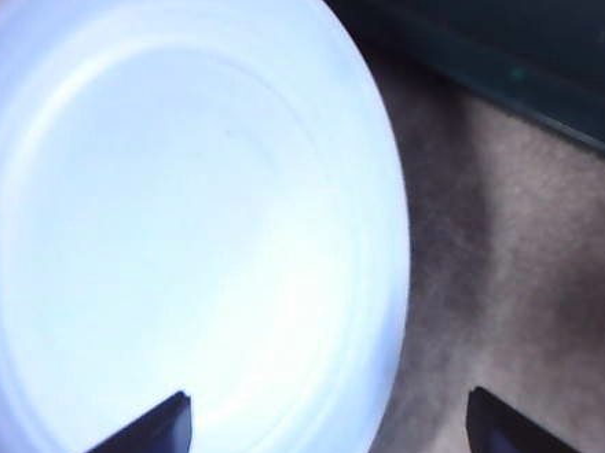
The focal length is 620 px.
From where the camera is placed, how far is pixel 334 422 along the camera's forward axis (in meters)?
0.161

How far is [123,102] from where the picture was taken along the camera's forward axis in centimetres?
21.9

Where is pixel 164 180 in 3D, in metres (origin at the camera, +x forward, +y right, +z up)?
(0.207, -0.045, 0.015)

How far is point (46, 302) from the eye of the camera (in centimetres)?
22.8

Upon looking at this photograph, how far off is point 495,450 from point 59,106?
0.196 metres

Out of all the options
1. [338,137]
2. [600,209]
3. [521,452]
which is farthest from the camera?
[338,137]

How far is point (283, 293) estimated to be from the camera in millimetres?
180

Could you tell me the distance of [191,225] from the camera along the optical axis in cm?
20.0

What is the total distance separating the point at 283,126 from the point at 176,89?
44 millimetres

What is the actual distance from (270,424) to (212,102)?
10.1 cm

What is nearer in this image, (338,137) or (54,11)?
(338,137)

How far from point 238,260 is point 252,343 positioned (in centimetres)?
2.6

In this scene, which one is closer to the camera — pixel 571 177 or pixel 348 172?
pixel 571 177

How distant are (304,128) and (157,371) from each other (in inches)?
3.59

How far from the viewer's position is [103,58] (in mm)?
220

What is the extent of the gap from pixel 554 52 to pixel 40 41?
6.59 inches

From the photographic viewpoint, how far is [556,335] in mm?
143

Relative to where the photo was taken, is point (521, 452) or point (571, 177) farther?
point (571, 177)

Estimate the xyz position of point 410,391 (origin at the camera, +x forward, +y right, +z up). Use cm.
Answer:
(15.9, 2.8, -4.3)

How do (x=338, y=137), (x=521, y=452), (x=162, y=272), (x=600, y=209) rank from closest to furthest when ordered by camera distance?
(x=521, y=452)
(x=600, y=209)
(x=338, y=137)
(x=162, y=272)

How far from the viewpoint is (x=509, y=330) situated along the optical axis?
0.148m

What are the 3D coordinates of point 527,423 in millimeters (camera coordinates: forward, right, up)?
(101, 38, -33)

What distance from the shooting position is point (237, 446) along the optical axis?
182mm
